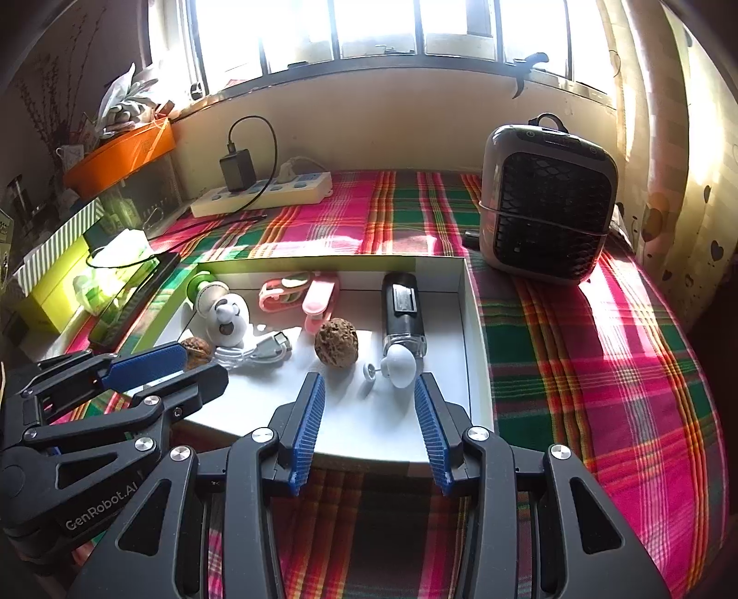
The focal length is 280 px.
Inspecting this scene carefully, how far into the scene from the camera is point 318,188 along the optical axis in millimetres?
378

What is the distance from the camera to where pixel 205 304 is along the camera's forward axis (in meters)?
0.209

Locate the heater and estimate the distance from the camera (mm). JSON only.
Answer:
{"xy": [548, 202], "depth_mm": 171}

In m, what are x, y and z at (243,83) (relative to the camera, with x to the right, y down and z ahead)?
(-0.230, -0.422, 0.366)

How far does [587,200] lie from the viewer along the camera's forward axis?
153 millimetres

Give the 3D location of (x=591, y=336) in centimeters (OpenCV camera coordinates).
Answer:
(18.1, 2.2, 17.6)

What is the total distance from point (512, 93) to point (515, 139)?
1.045 feet

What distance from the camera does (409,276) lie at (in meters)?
0.209

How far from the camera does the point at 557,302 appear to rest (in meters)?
0.206

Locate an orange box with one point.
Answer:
[122,154]

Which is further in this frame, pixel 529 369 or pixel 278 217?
pixel 278 217

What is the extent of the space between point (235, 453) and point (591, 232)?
0.255 m

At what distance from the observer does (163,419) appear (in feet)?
0.268

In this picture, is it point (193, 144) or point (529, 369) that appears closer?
point (529, 369)

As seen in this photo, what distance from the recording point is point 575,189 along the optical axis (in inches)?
6.05

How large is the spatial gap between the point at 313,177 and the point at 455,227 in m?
0.236

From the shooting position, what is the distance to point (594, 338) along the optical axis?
0.572ft

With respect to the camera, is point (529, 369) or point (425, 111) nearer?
point (529, 369)

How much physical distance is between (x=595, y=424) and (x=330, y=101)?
0.546 m
